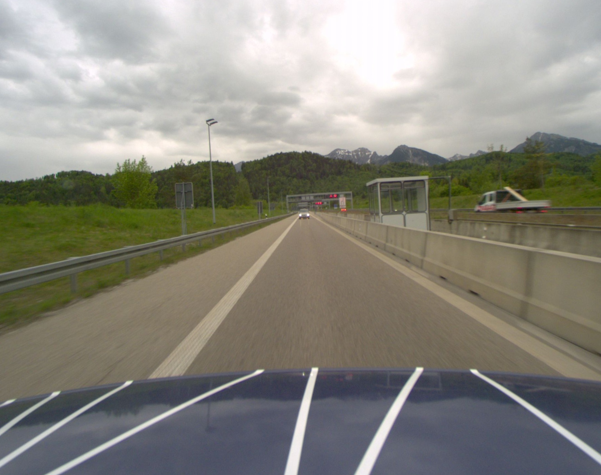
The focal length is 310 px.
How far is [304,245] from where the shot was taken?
47.5 feet

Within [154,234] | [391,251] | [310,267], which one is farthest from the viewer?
[154,234]

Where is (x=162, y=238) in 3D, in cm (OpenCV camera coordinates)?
(-810, 2, 1884)

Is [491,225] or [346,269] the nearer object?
[346,269]

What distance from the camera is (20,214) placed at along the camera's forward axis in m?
15.2

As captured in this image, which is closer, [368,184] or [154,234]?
[368,184]

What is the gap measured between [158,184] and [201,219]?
986 centimetres

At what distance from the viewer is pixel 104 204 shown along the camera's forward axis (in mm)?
21694

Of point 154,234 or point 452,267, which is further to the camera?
point 154,234

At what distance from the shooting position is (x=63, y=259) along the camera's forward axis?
37.7ft

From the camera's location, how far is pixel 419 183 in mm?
13522

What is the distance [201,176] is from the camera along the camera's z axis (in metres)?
42.6

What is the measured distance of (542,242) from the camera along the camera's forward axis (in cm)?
848

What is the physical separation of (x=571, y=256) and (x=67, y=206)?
76.4ft

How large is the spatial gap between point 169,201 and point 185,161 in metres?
6.56

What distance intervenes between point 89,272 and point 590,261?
1114 cm

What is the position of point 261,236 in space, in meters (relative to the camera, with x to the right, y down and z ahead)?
(-2.49, -0.12, 20.49)

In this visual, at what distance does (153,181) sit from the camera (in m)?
36.5

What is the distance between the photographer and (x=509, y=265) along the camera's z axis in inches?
167

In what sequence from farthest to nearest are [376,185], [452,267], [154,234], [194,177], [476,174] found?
[476,174] > [194,177] > [154,234] > [376,185] > [452,267]

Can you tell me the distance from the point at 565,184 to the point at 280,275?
41623 mm

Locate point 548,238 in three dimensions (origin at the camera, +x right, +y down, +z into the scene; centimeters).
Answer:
(687, 1, 826)

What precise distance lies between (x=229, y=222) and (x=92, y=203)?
1690cm
